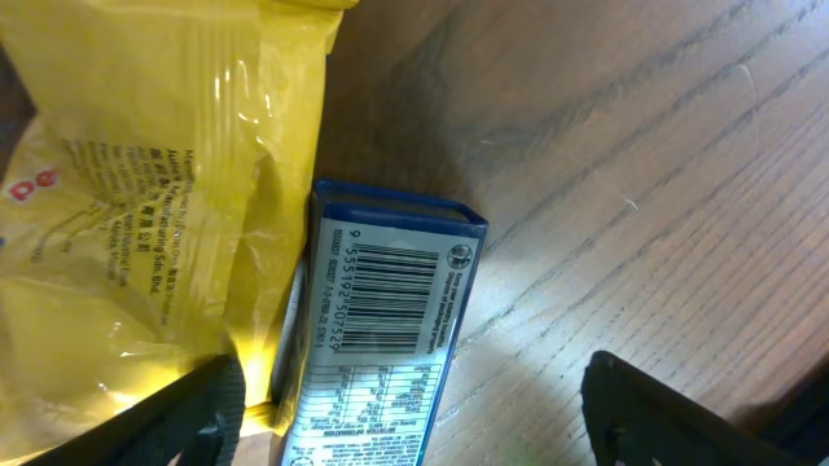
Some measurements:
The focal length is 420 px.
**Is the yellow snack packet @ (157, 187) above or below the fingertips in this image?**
Above

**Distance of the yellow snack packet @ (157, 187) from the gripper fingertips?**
Roughly 2.6 inches

